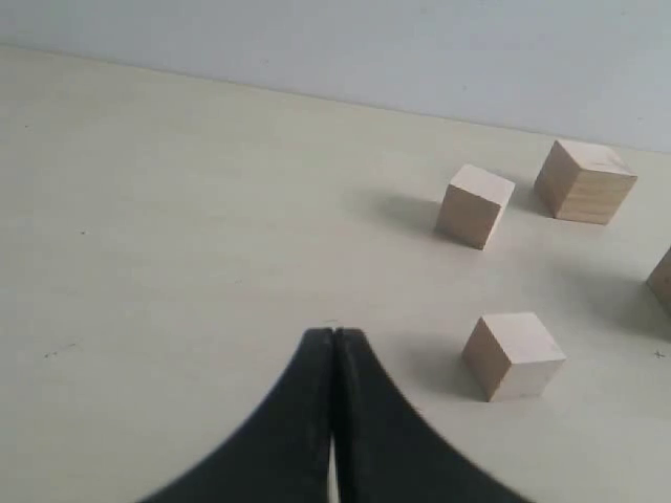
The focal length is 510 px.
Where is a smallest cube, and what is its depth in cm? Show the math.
Location: (514, 355)
Opposite edges: (487, 314), (536, 394)
Size in the image = √((536 − 487)² + (394 − 314)²) = 94 px
Physical size ≈ 5.9 cm
Distance = focal length × physical size / size in the image = 510 × 5.9 / 94 = 32.0 cm
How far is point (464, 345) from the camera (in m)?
0.362
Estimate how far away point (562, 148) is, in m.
0.526
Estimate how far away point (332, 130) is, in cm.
60.1
